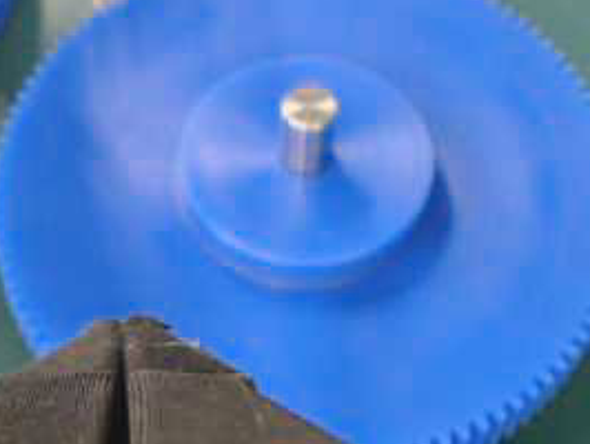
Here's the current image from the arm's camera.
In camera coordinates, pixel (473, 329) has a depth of 33.1 cm.
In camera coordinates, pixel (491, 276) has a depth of 33.9 cm.
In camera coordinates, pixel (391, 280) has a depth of 33.7 cm.
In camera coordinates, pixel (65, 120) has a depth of 35.7 cm.
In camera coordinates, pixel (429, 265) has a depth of 34.0 cm.
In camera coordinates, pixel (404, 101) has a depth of 35.3 cm.
